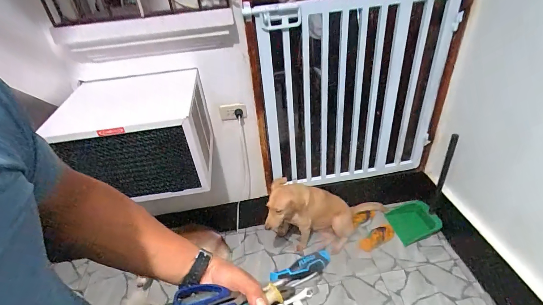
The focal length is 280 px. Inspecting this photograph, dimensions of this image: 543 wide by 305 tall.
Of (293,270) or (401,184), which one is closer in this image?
(293,270)

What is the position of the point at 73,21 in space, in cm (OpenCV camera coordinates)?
(-65.3, -43.4, 92.4)

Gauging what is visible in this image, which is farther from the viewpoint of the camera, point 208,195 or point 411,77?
point 208,195

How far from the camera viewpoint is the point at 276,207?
1.274 m

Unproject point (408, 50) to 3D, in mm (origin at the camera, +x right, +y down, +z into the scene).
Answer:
(618, -461, 1264)

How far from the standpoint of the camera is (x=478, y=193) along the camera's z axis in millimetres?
1514

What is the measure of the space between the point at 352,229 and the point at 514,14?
1268mm

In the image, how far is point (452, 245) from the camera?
157.6 centimetres

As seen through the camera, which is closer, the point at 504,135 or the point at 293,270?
the point at 293,270

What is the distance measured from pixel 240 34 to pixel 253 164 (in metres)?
0.716

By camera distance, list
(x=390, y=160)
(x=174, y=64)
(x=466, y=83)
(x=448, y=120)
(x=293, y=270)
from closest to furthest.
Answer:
(x=293, y=270) < (x=174, y=64) < (x=466, y=83) < (x=448, y=120) < (x=390, y=160)

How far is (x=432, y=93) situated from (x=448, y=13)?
0.381 metres

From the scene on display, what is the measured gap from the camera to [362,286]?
1419mm

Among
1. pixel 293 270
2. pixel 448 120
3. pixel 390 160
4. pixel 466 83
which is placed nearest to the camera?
pixel 293 270

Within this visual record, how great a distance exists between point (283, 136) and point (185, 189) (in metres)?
1.308

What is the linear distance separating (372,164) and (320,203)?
1.333ft

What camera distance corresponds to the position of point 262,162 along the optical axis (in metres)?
1.530

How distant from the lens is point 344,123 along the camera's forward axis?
1554 mm

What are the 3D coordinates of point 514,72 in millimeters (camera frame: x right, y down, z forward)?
(1063, -349, 1224)

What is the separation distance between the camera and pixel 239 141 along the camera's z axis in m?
1.425

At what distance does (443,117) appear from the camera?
1.513m

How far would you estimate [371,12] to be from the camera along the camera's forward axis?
1128 millimetres

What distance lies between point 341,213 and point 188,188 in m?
0.930
